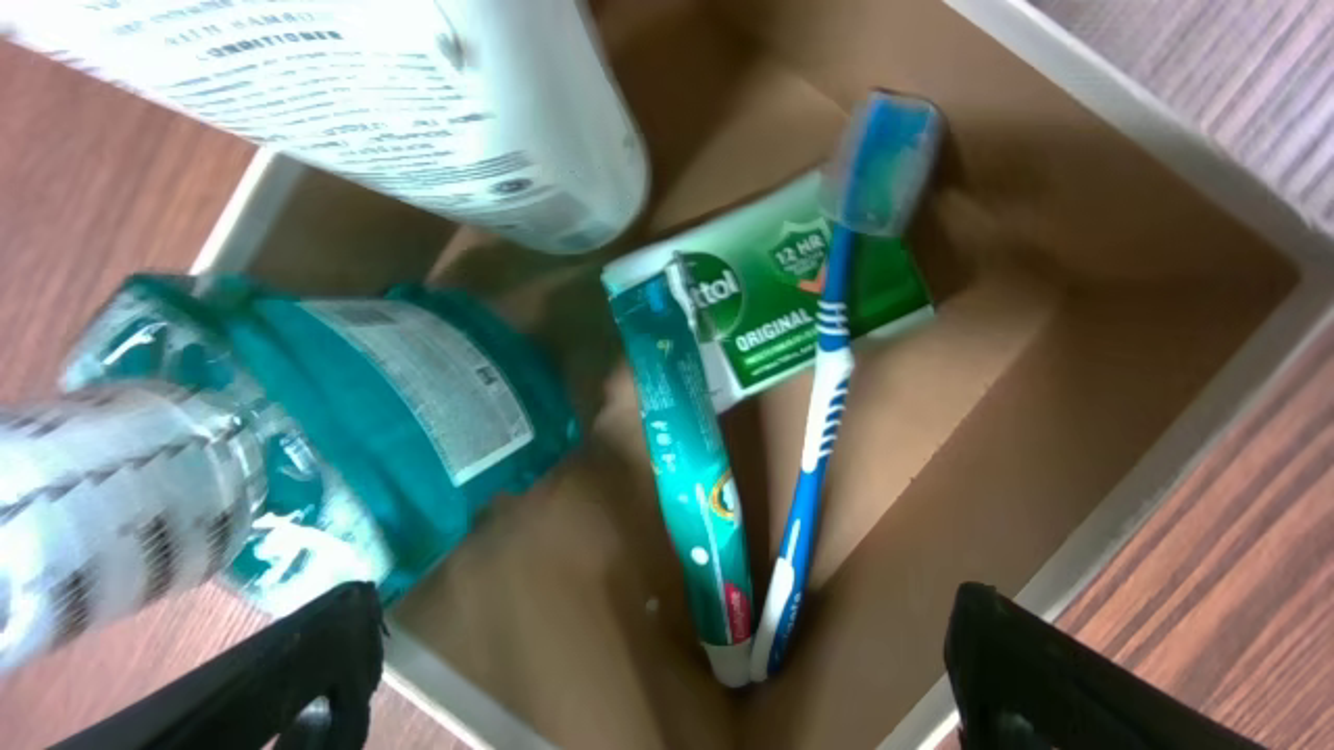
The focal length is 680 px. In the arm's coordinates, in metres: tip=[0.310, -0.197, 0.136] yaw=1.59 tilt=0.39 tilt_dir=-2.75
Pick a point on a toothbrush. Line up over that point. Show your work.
Toothbrush: pixel (824, 396)
Spot straight below the gripper: (720, 459)
Gap right in the image ≈ 0.030 m
Gap up in the image ≈ 0.018 m
Image right, in the arm's axes = (cos(yaw), sin(yaw)) = (cos(1.59), sin(1.59)) = (-0.019, 1.000)
Image up, in the arm's axes = (-sin(yaw), cos(yaw)) = (-1.000, -0.019)
Move = gap right · image right + gap up · image up = 0.030 · (-0.019, 1.000) + 0.018 · (-1.000, -0.019) = (-0.019, 0.030) m
New position = tip + move = (0.310, -0.197) + (-0.019, 0.030) = (0.291, -0.167) m
Length of the move = √((-0.019)² + 0.030²) = 0.036 m
Lined up already (within 0.02 m)? 0.036 ≥ 0.02, so no
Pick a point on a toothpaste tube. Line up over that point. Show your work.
Toothpaste tube: pixel (688, 480)
Spot straight below the gripper: (720, 459)
Gap right in the image ≈ -0.009 m
Gap up in the image ≈ -0.007 m
Image right, in the arm's axes = (cos(yaw), sin(yaw)) = (cos(1.59), sin(1.59)) = (-0.019, 1.000)
Image up, in the arm's axes = (-sin(yaw), cos(yaw)) = (-1.000, -0.019)
Move = gap right · image right + gap up · image up = -0.009 · (-0.019, 1.000) + (-0.007) · (-1.000, -0.019) = (0.007, -0.009) m
New position = tip + move = (0.310, -0.197) + (0.007, -0.009) = (0.317, -0.206) m
Length of the move = √(0.007² + (-0.009)²) = 0.011 m
Lined up already (within 0.02 m)? 0.011 < 0.02, so yes
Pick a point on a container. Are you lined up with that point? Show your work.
Container: pixel (1043, 396)
Spot straight below the gripper: (720, 459)
Gap right in the image ≈ 0.090 m
Gap up in the image ≈ 0.020 m
Image right, in the arm's axes = (cos(yaw), sin(yaw)) = (cos(1.59), sin(1.59)) = (-0.019, 1.000)
Image up, in the arm's axes = (-sin(yaw), cos(yaw)) = (-1.000, -0.019)
Move = gap right · image right + gap up · image up = 0.090 · (-0.019, 1.000) + 0.020 · (-1.000, -0.019) = (-0.022, 0.090) m
New position = tip + move = (0.310, -0.197) + (-0.022, 0.090) = (0.288, -0.107) m
Length of the move = √((-0.022)² + 0.090²) = 0.093 m
Lined up (within 0.02 m)? 0.093 ≥ 0.02, so no
